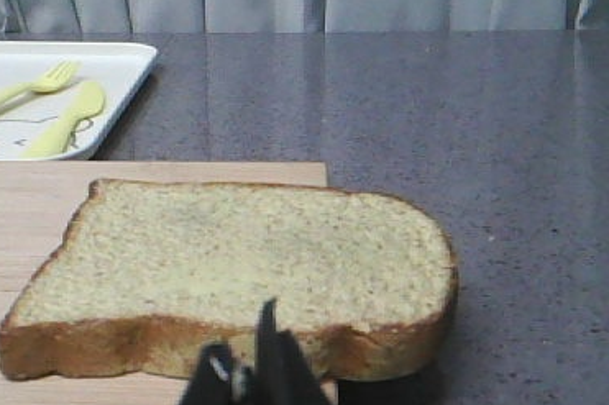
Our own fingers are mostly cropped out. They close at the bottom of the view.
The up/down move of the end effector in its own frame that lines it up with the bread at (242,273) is 2 inches down.
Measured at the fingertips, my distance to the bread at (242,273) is 6 inches.
